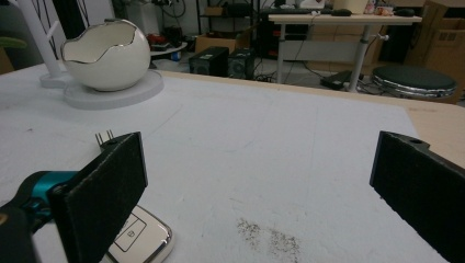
If this photo were flipped vertically, which side would the fob be on, left or right?

left

Someone directly in front of the camera, looking back at it, wants to face the white egg-shaped bowl located at x=105, y=56. Should they turn right or left?

right

